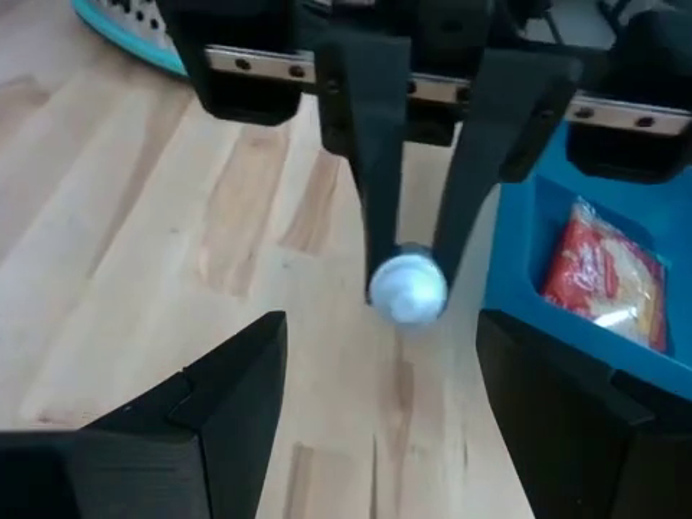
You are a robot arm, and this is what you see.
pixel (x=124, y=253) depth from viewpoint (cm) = 28.3
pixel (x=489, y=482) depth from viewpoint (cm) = 26.3
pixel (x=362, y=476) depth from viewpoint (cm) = 24.5
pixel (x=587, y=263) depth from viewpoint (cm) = 37.5
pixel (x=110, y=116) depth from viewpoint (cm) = 35.0
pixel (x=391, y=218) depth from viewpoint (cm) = 13.3
